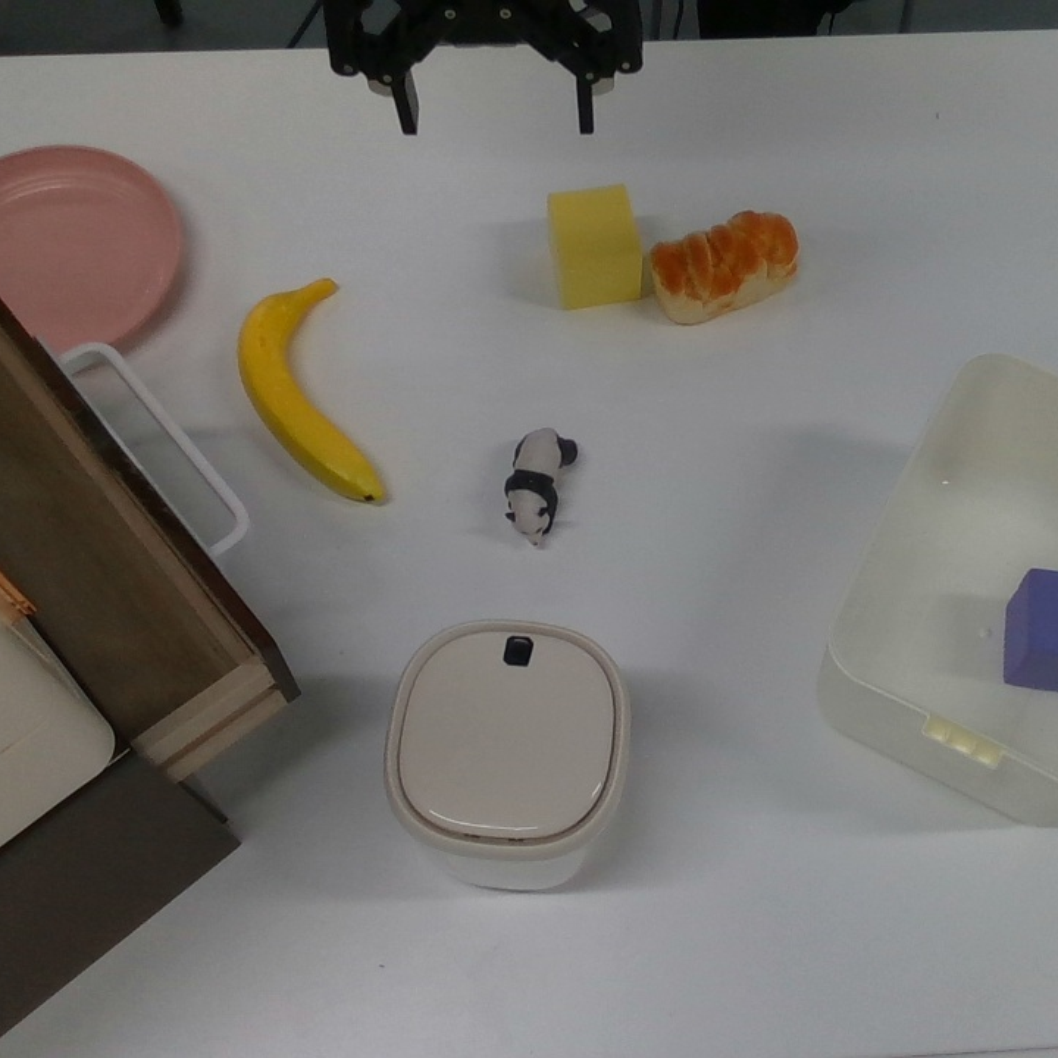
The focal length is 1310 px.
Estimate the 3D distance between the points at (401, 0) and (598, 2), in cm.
9.2
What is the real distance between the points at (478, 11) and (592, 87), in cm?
7.4
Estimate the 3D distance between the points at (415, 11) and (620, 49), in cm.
9.9
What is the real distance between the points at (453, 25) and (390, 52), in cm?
4.4
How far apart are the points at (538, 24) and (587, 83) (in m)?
0.04
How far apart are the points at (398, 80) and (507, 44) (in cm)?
6.3
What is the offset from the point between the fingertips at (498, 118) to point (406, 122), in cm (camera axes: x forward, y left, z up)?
-1.2, 4.7, -0.6
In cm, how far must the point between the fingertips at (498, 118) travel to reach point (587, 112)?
5.2
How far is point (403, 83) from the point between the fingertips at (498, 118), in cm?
5.7
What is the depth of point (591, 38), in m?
0.65
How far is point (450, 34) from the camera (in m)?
0.62
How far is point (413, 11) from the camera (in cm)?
61.6
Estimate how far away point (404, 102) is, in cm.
67.0
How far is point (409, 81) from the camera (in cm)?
67.6
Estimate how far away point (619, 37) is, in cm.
62.8
